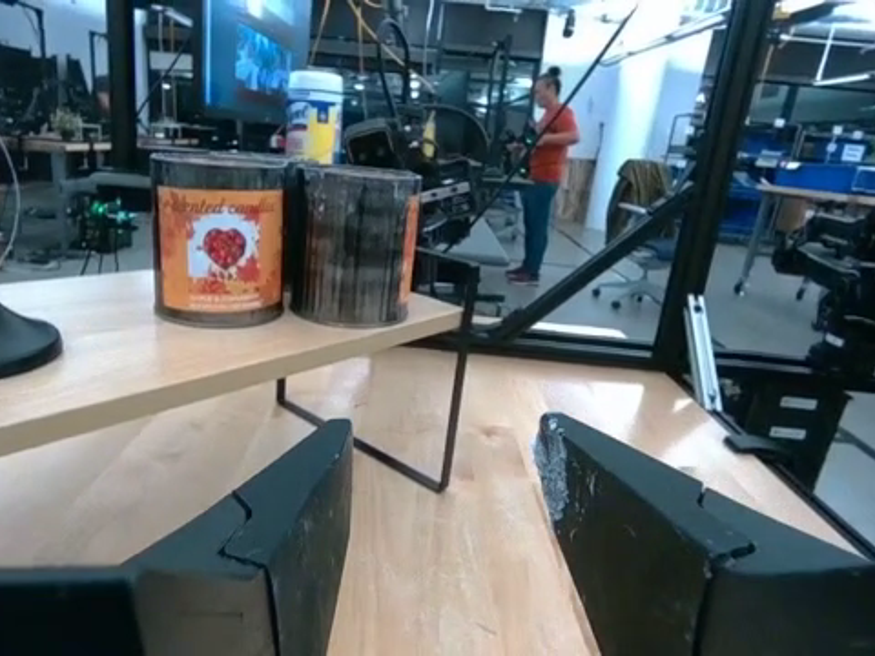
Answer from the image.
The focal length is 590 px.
do i go right to grab the printed label at pixel (x=219, y=225)?
no
Give the depth of the printed label at pixel (x=219, y=225) relative to the camera.
It's 311mm away.
wrist cam: the printed label at pixel (x=219, y=225) above or below the jaws' center line, how far
It's 4mm up.
